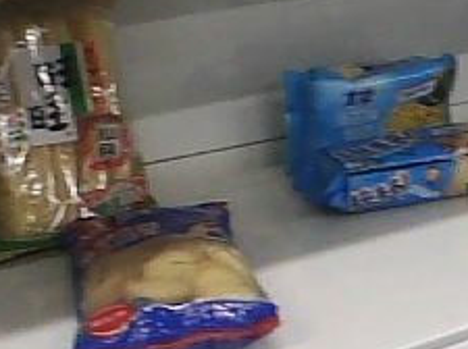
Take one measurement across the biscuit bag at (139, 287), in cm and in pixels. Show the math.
Actual span ≈ 10.9 cm
Endpoints: (77, 294), (255, 276)
Span in pixels = √((255 − 77)² + (294 − 276)²) = 179 px
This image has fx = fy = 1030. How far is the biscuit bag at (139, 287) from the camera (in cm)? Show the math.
Depth = focal length × actual span ÷ span in pixels = 1030 × 10.9 ÷ 179 = 62.7 cm
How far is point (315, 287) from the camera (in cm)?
66.3
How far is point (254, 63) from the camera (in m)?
0.872
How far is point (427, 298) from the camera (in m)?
0.641
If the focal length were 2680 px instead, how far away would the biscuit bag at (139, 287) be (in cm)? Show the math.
Depth = focal length × actual span ÷ span in pixels = 2680 × 10.9 ÷ 179 = 163.2 cm
